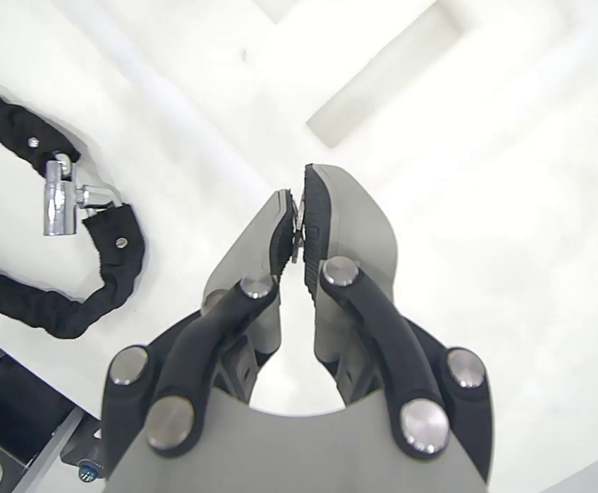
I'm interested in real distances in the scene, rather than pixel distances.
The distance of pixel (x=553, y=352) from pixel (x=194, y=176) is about 12.7 in.
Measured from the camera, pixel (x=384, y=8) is 6.0 in away.
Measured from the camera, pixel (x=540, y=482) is 13.4 in away.
